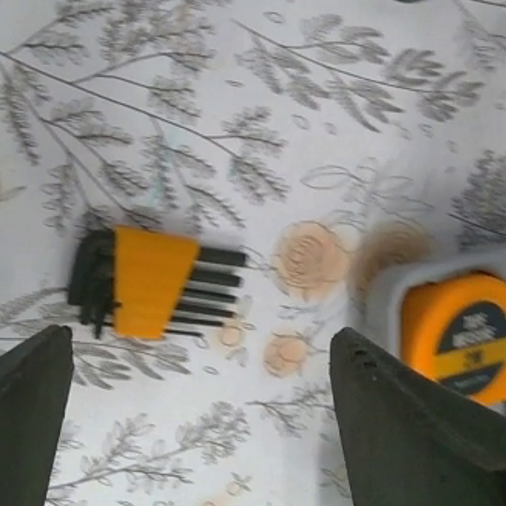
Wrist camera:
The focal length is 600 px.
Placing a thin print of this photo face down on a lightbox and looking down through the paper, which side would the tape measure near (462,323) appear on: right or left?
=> Left
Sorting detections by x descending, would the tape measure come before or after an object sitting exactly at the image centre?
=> Before
